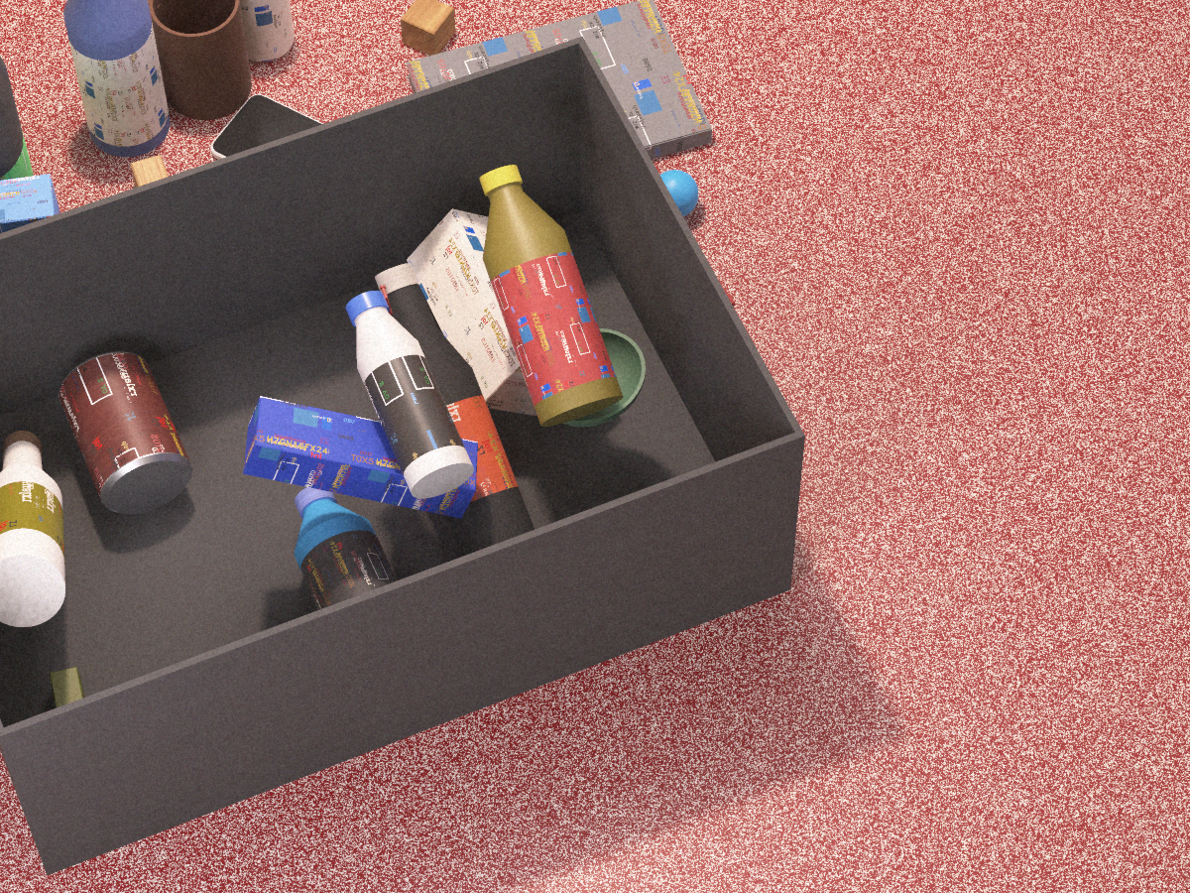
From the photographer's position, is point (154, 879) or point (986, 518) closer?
point (154, 879)

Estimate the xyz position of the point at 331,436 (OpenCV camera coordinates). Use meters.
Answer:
(-0.194, -0.008, 2.350)

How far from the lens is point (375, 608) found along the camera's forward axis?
7.276 feet

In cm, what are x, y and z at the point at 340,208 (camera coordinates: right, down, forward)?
(-20.0, -18.7, 251.1)

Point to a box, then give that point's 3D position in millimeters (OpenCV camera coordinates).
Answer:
[339,456], at (-187, 8, 2341)

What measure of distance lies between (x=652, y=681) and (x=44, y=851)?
469 mm

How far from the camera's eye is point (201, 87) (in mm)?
2670

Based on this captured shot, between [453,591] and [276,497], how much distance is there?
0.305 m

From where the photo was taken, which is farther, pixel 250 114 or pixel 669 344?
pixel 250 114

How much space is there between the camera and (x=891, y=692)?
2411mm

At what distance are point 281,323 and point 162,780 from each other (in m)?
0.457

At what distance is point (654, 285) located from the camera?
250.7 cm

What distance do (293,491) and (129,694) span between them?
366 millimetres

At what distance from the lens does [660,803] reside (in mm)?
2362

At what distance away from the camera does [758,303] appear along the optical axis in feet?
8.540

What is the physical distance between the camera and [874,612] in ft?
8.031

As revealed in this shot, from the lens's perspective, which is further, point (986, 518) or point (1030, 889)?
point (986, 518)

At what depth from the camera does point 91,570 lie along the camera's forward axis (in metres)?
2.467
